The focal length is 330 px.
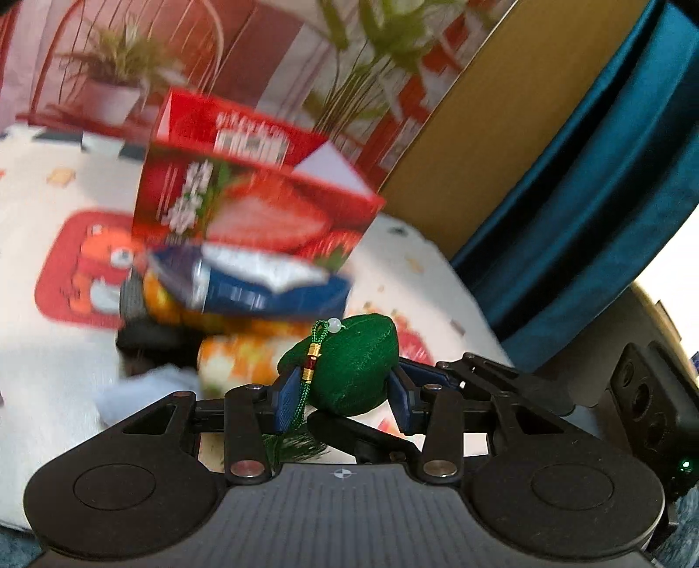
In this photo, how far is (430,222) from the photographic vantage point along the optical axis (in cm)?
79.9

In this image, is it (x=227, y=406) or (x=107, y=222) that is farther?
(x=107, y=222)

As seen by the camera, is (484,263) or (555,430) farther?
(484,263)

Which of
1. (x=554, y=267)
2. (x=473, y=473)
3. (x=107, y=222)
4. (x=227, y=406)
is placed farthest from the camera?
(x=554, y=267)

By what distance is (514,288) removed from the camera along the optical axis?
612 mm

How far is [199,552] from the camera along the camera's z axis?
0.035 metres

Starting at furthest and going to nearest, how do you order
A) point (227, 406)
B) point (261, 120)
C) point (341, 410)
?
point (261, 120), point (341, 410), point (227, 406)

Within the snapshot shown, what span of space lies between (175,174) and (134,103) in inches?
16.42

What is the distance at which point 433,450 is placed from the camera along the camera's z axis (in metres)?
0.066

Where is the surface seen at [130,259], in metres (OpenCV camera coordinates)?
(-0.210, -0.034, 0.268)

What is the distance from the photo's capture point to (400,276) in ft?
1.827

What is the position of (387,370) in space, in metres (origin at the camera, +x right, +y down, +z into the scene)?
(0.019, 0.032, 0.135)

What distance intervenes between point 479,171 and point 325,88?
416 mm

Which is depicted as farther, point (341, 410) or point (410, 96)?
point (410, 96)

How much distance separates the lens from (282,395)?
104 millimetres

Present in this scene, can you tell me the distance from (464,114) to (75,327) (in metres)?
0.809

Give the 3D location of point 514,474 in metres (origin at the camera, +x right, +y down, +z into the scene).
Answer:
(0.035, 0.037, 0.052)

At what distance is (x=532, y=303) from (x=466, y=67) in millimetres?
567

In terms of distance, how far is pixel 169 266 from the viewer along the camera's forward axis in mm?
212

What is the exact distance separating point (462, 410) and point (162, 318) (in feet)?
0.680

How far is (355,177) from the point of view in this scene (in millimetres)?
455

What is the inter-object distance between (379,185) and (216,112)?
470 millimetres

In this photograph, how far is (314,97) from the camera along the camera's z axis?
58.5 centimetres
